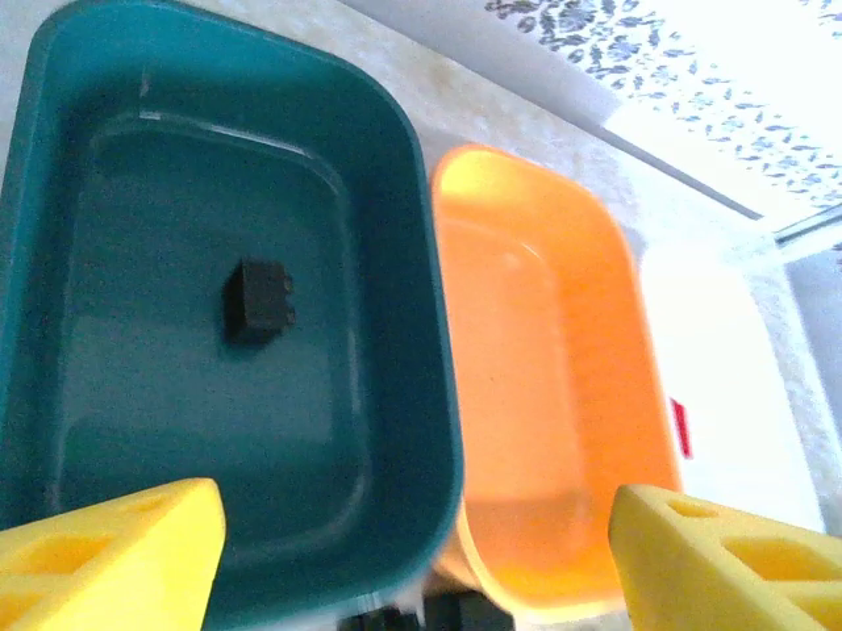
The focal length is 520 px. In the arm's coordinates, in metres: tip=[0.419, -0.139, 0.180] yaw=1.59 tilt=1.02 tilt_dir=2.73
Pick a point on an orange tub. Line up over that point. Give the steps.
Orange tub: at (526, 395)
Spot straight below the gripper: (200, 534)
Gap right in the image ≈ 0.191 m
Gap up in the image ≈ 0.090 m
Image right, in the arm's axes = (cos(yaw), sin(yaw)) = (cos(1.59), sin(1.59)) = (-0.019, 1.000)
Image up, in the arm's axes = (-sin(yaw), cos(yaw)) = (-1.000, -0.019)
Move = gap right × image right + gap up × image up = 0.191 × (-0.019, 1.000) + 0.090 × (-1.000, -0.019) = (-0.094, 0.189) m
Target = tip + move = (0.419, -0.139) + (-0.094, 0.189) = (0.325, 0.050) m
Distance to move = √((-0.094)² + 0.189²) = 0.211 m
Already lined up (within 0.02 m)? 0.211 ≥ 0.02, so no
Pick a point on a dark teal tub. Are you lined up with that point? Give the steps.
Dark teal tub: at (132, 434)
Spot straight below the gripper: (200, 534)
Gap right in the image ≈ -0.033 m
Gap up in the image ≈ 0.038 m
Image right, in the arm's axes = (cos(yaw), sin(yaw)) = (cos(1.59), sin(1.59)) = (-0.019, 1.000)
Image up, in the arm's axes = (-sin(yaw), cos(yaw)) = (-1.000, -0.019)
Move = gap right × image right + gap up × image up = -0.033 × (-0.019, 1.000) + 0.038 × (-1.000, -0.019) = (-0.037, -0.034) m
Target = tip + move = (0.419, -0.139) + (-0.037, -0.034) = (0.382, -0.173) m
Distance to move = √((-0.037)² + (-0.034)²) = 0.050 m
Lined up (within 0.02 m)? 0.050 ≥ 0.02, so no
